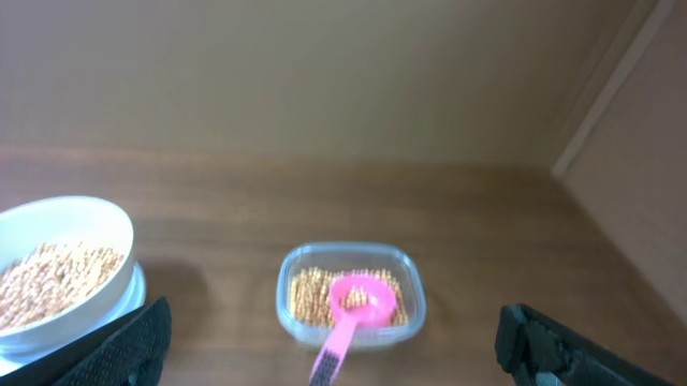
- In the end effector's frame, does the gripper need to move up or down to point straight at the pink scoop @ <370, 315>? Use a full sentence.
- In the gripper's own frame, the vertical direction toward the pink scoop @ <370, 315> is down.
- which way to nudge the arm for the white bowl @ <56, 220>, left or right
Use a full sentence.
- Horizontally, the white bowl is offset from the gripper to the left.
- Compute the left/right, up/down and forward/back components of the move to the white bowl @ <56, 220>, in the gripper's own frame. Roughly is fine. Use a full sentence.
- Measured from the fingertips in the tool frame, the white bowl @ <56, 220> lies 33cm to the left, 12cm down and 28cm forward.
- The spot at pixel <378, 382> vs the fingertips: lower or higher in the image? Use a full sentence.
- The spot at pixel <378, 382> is lower in the image.
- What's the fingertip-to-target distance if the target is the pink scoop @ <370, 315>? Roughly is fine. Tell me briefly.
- Straight-line range from the fingertips to the pink scoop @ <370, 315>: 28cm.
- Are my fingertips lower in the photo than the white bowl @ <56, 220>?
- Yes.
